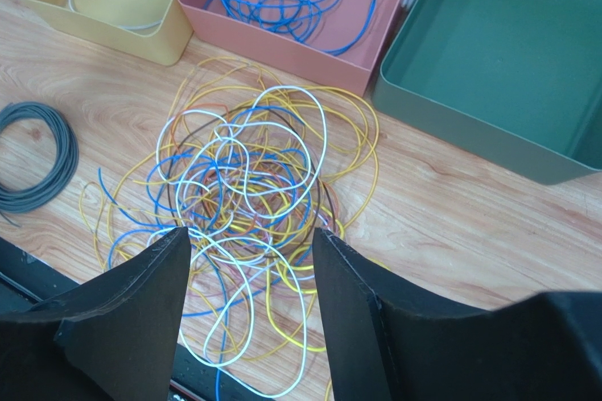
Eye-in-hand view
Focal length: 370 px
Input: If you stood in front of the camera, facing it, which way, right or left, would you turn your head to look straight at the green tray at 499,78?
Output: Left.
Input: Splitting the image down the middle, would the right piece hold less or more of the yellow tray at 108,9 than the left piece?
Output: Less.
